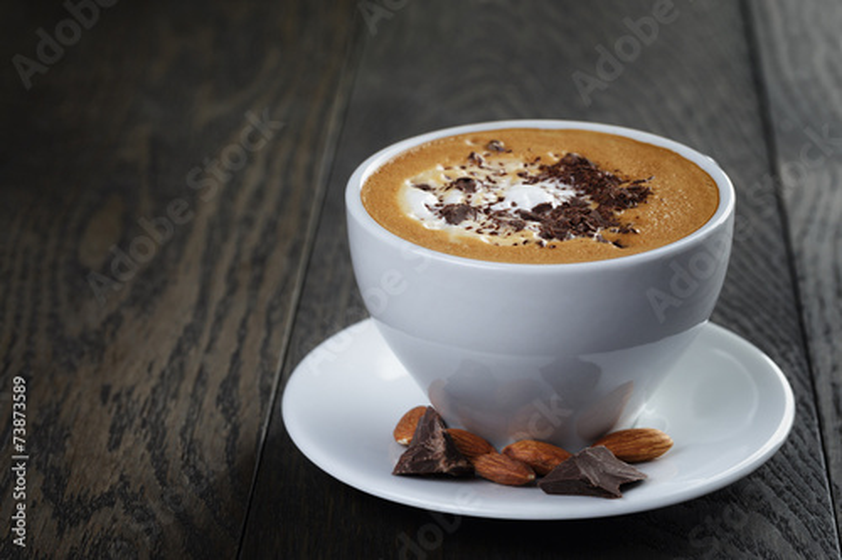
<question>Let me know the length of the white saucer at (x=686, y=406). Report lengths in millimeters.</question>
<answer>Maybe 148 millimeters.</answer>
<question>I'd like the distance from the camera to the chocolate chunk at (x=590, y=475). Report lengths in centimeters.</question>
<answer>Its depth is about 44.2 centimeters.</answer>
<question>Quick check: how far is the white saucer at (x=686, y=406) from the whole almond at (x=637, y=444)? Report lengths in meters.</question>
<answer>0.036 meters</answer>
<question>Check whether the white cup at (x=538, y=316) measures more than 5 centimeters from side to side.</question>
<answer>yes</answer>
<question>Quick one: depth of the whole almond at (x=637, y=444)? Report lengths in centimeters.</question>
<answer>Maybe 47.4 centimeters.</answer>
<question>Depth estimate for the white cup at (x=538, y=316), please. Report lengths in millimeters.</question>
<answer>It's 456 millimeters away.</answer>
